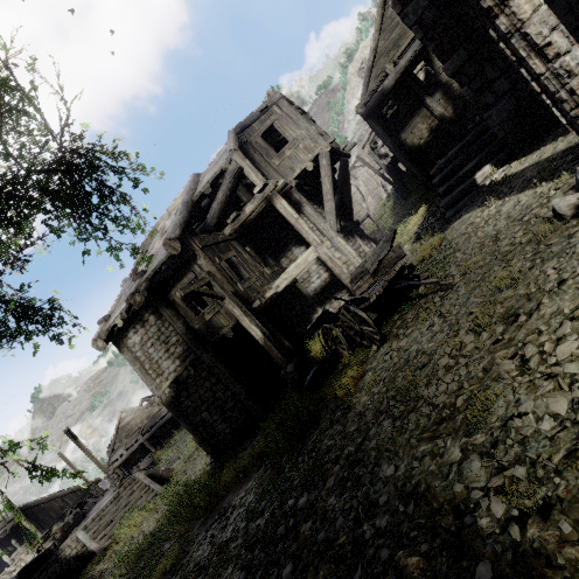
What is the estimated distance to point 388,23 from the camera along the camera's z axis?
19.8m

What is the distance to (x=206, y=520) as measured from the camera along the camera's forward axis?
345 inches

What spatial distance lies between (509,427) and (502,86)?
9.56 metres

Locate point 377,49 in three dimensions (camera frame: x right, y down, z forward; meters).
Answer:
(4.71, -12.67, 20.36)

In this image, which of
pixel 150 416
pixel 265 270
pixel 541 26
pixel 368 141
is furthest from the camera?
pixel 150 416

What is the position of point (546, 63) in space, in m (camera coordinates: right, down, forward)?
(3.63, -3.17, 5.25)

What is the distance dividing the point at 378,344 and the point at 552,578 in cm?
580

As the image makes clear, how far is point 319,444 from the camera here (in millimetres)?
6482

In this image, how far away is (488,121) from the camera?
9828mm

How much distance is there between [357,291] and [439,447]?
278 inches

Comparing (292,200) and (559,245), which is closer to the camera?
(559,245)

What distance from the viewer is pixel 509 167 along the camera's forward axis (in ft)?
32.1

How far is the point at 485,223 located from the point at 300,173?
9.09 meters

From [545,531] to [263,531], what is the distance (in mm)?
4189

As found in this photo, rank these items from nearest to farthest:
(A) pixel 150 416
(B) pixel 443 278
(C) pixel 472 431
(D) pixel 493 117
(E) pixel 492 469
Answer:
1. (E) pixel 492 469
2. (C) pixel 472 431
3. (B) pixel 443 278
4. (D) pixel 493 117
5. (A) pixel 150 416

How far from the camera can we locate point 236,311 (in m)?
10.8

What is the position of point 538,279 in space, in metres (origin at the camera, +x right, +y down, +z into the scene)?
(3.14, -0.12, 4.54)

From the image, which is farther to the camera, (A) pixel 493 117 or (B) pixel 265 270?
(B) pixel 265 270

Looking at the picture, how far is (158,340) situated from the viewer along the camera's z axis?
13429 mm

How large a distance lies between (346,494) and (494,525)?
7.41ft

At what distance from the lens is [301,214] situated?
51.4ft

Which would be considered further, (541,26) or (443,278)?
(443,278)

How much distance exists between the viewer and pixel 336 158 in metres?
18.6
